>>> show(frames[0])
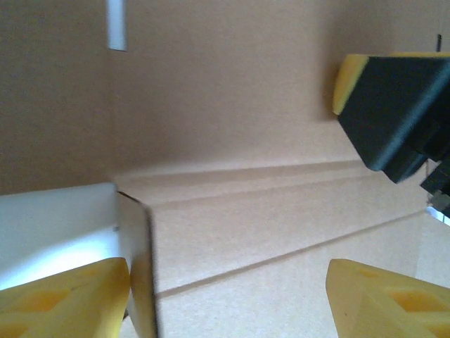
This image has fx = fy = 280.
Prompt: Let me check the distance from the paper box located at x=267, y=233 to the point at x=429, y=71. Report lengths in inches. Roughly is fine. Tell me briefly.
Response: roughly 4 in

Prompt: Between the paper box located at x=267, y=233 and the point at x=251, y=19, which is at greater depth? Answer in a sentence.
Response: The paper box located at x=267, y=233 is deeper.

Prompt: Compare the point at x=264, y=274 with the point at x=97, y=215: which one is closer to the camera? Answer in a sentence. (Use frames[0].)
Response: Pretty sure it's the point at x=97, y=215.

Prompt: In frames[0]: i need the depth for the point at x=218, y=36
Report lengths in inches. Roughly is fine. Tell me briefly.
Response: Looks like 5 in.

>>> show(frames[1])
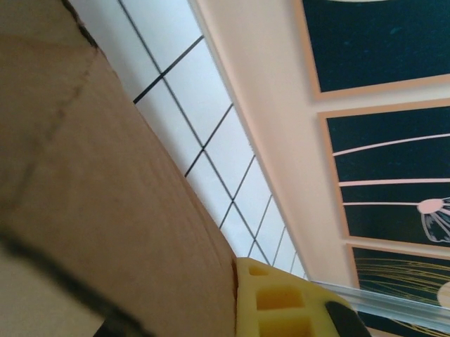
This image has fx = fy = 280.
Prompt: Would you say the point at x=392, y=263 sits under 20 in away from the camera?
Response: no

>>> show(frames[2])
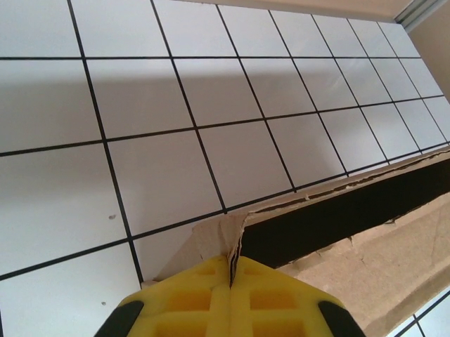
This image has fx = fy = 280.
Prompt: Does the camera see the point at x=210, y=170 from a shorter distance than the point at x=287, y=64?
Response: yes

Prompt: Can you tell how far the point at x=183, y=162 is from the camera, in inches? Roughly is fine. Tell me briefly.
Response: Somewhere near 12 in.

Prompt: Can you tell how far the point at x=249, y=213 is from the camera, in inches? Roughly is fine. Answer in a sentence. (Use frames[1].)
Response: I'd say 18 in.

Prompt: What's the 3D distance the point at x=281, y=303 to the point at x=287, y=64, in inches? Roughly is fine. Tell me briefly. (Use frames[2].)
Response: Roughly 16 in.

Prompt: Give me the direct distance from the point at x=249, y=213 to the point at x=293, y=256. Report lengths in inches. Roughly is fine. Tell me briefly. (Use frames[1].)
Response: Estimated: 10 in.

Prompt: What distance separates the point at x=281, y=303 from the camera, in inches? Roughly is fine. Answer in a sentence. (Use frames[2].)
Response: Its depth is about 3 in.

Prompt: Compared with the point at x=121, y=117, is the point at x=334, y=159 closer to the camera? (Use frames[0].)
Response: no

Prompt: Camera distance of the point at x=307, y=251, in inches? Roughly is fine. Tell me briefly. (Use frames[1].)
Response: Roughly 27 in from the viewpoint.

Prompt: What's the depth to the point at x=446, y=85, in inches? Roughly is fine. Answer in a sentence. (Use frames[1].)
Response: It's 12 in away.

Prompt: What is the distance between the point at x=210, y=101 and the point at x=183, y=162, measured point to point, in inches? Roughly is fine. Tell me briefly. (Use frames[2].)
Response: Approximately 4 in.

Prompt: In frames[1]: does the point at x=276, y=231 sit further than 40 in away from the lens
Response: no

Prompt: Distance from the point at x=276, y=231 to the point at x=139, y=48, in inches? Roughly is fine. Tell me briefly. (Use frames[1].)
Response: approx 16 in

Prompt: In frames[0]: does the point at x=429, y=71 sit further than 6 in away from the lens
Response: no

